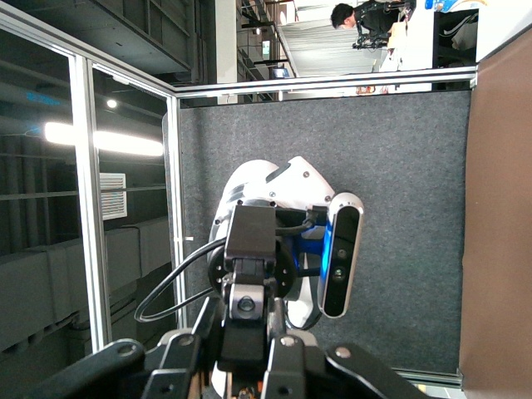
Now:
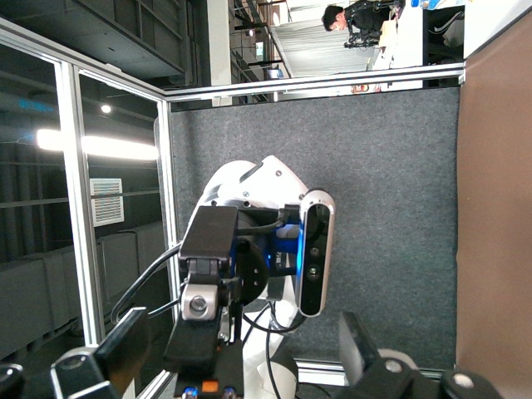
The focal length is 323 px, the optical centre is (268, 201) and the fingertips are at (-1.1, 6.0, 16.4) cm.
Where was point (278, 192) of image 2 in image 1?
[305, 193]
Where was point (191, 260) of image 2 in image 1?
[237, 260]
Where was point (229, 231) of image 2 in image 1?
[271, 232]
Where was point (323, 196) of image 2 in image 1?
[352, 199]
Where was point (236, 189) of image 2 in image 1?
[262, 189]
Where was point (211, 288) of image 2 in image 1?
[258, 288]
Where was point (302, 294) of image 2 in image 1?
[326, 295]
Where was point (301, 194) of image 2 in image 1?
[327, 195]
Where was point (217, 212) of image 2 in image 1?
[256, 212]
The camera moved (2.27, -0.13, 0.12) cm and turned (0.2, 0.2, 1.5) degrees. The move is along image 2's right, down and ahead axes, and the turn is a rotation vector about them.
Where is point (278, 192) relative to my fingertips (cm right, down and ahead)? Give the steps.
Same point in image 1: (305, 193)
Lens distortion: small
With the camera's turn undone = (305, 193) rotated by (-0.2, -0.2, -1.5) degrees = (304, 193)
Parallax in x = 304 − 278 = 26 px
Pixels from centre = 304 − 268 = 36 px
Depth = (focal length × move right − pixels from centre × move ahead) ÷ parallax = (323 × 2.27 − 36 × 0.12) ÷ 26 = (733.21 − 4.32) ÷ 26 = 728.89 ÷ 26 = 28.0 cm
Right of the camera = (x − centre x) × depth ÷ focal length = (278 − 268) × 28.0 ÷ 323 = 0.9 cm
Down from the camera = (y − centre y) × depth ÷ focal length = (192 − 201) × 28.0 ÷ 323 = -0.8 cm
Offset = (right, down, depth) − fingertips = (0.9, -0.8, 28.0) − (-1.1, 6.0, 16.4) = (2.0, -6.8, 11.6) cm
Would the fingertips close on that exact spot? no
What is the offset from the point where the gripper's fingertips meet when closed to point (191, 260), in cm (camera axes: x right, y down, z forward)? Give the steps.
Same point in image 1: (237, 260)
Lens distortion: small
With the camera's turn undone = (237, 260) rotated by (-0.2, -0.2, -1.5) degrees = (237, 262)
Parallax in x = 237 − 191 = 46 px
Pixels from centre = 237 − 268 = -31 px
Depth = (focal length × move right − pixels from centre × move ahead) ÷ parallax = (323 × 2.27 − (-31) × 0.12) ÷ 46 = (733.21 − (-3.72)) ÷ 46 = 736.93 ÷ 46 = 16.0 cm
Right of the camera = (x − centre x) × depth ÷ focal length = (191 − 268) × 16.0 ÷ 323 = -3.8 cm
Down from the camera = (y − centre y) × depth ÷ focal length = (260 − 201) × 16.0 ÷ 323 = 2.9 cm
Offset = (right, down, depth) − fingertips = (-3.8, 2.9, 16.0) − (-1.1, 6.0, 16.4) = (-2.7, -3.1, -0.4) cm
Would the fingertips close on that exact spot? no
